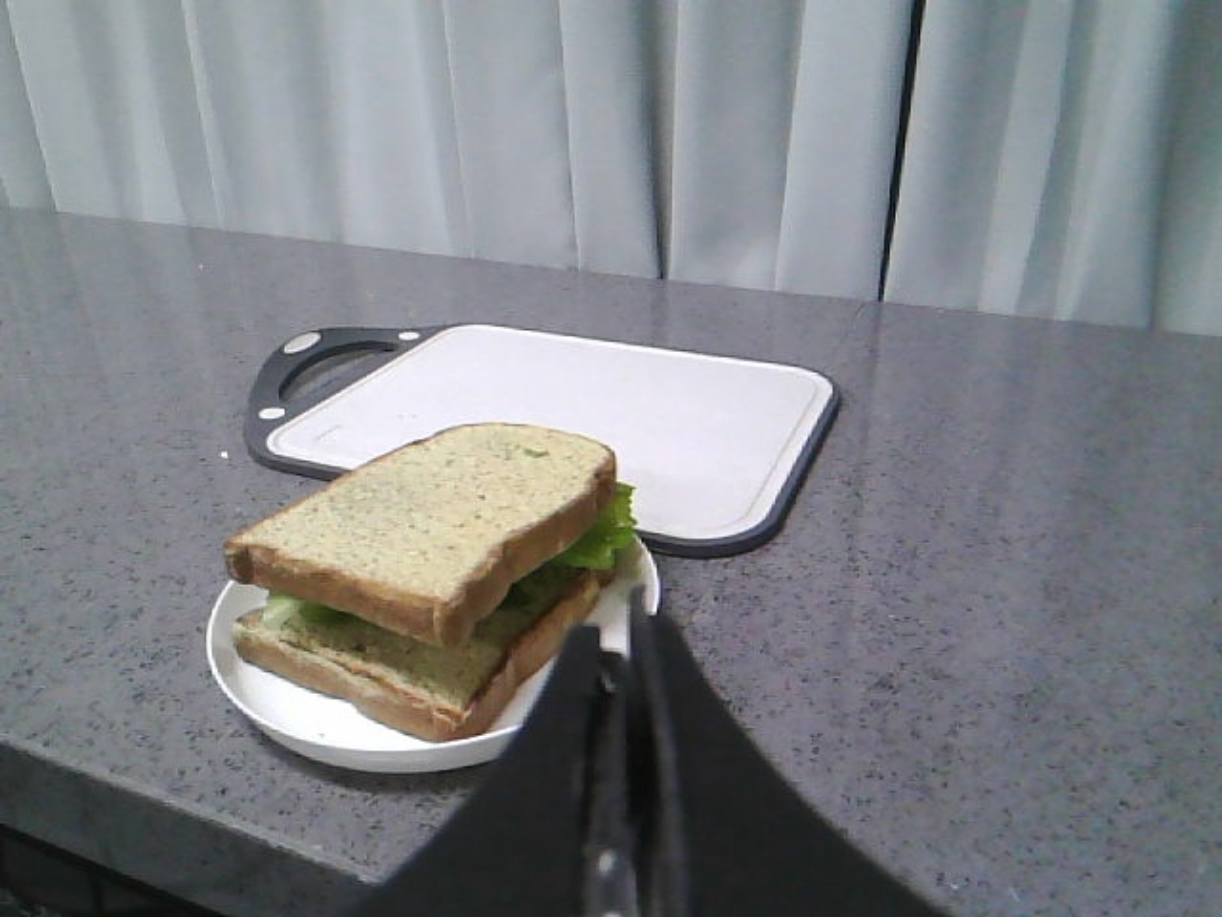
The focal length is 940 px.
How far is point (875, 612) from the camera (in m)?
0.41
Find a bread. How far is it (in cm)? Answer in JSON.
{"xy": [413, 543], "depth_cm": 34.7}
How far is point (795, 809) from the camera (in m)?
0.07
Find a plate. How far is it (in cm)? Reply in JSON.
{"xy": [316, 725], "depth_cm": 35.0}
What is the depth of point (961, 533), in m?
0.47
